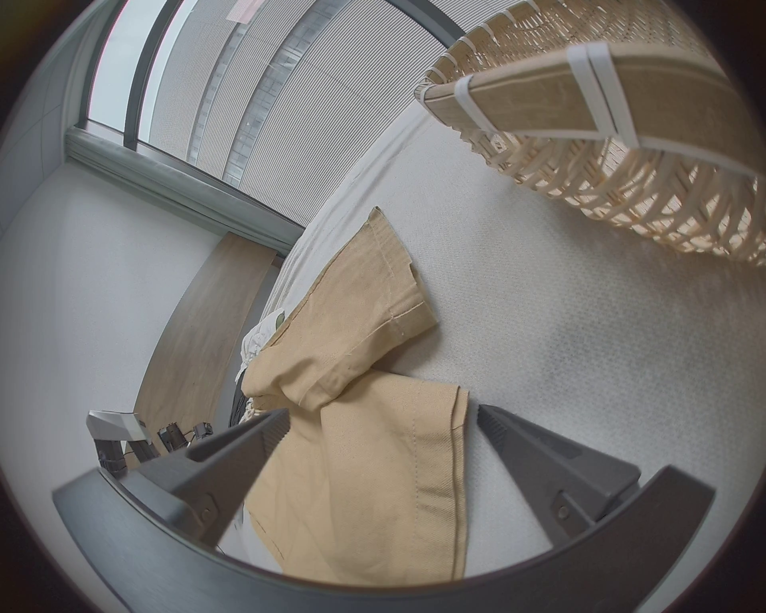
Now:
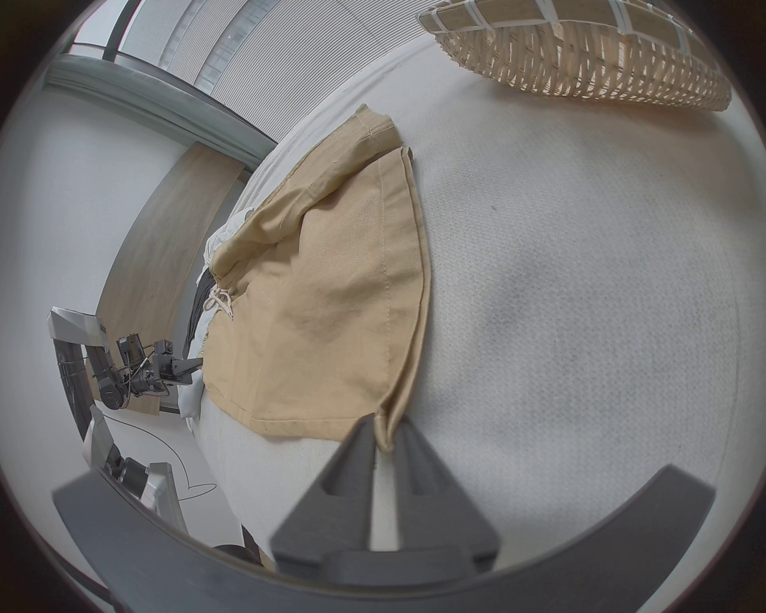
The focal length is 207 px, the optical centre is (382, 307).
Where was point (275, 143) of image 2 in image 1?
[302, 229]
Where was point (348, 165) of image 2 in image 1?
[366, 362]
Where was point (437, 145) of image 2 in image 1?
[492, 349]
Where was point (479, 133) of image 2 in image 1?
[563, 341]
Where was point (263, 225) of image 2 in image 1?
[282, 388]
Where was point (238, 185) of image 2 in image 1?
[272, 271]
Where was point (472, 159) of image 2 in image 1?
[553, 413]
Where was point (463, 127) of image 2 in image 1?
[532, 313]
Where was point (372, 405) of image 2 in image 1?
out of view
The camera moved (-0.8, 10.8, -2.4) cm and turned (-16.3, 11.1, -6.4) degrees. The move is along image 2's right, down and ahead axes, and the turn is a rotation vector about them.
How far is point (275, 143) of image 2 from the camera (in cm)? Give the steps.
Same point in image 1: (302, 229)
Lens distortion: too large to triangulate
Depth by eye ≈ 101.2 cm
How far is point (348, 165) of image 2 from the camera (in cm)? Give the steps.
Same point in image 1: (366, 362)
Lens distortion: too large to triangulate
Depth by eye ≈ 14.4 cm
